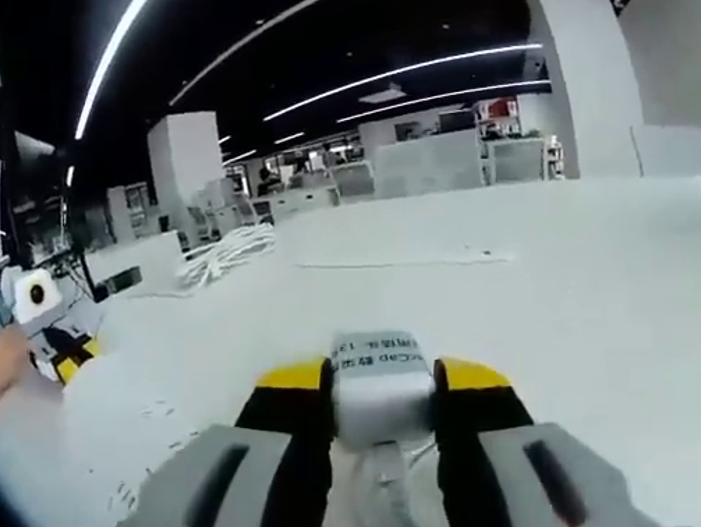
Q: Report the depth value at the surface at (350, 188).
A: Around 2.487 meters.
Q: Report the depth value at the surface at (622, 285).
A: Around 0.164 meters.
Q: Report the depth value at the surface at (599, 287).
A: Around 0.176 meters.
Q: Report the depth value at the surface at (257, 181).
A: Around 4.911 meters.
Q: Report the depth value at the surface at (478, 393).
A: Around 0.081 meters.
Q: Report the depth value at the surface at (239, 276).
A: Around 0.460 meters.
